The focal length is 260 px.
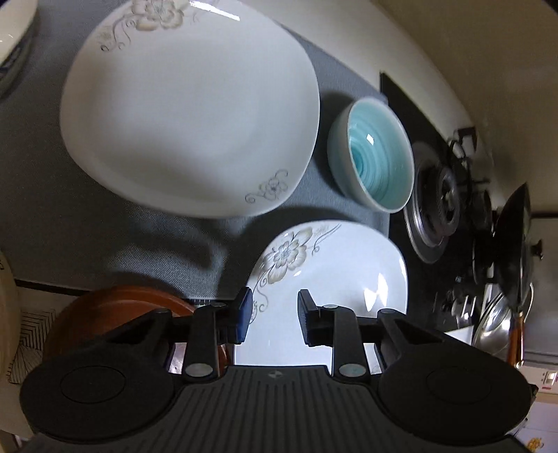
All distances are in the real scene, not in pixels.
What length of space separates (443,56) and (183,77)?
46.4 cm

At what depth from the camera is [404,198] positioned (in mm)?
250

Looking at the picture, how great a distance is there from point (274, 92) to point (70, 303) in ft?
0.701

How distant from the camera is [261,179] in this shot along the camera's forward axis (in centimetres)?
17.8

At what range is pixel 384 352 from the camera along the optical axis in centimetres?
8.1

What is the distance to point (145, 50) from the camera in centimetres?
13.9

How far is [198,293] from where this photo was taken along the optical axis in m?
0.177

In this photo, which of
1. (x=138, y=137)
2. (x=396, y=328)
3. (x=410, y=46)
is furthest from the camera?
(x=410, y=46)

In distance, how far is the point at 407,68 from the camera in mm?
377

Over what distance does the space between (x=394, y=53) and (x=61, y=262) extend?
538 mm

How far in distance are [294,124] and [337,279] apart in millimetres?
141

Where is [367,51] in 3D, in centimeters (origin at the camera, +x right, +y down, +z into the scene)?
(13.7, -28.4, 31.4)

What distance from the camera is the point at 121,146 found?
0.135 m

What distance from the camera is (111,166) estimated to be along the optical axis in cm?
12.8

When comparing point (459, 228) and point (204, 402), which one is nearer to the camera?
point (204, 402)

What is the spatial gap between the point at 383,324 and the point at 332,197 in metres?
0.177

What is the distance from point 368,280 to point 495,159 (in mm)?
704

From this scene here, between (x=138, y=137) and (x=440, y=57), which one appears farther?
(x=440, y=57)

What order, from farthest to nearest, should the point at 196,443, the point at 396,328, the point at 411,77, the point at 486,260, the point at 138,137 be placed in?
the point at 486,260 > the point at 411,77 > the point at 138,137 > the point at 396,328 > the point at 196,443

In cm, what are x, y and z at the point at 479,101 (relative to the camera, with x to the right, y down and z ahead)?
(44.8, -29.8, 39.8)

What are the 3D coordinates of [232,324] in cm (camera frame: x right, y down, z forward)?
(-1.9, 3.6, 10.2)

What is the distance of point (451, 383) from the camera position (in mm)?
48

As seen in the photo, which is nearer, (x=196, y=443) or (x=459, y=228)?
(x=196, y=443)
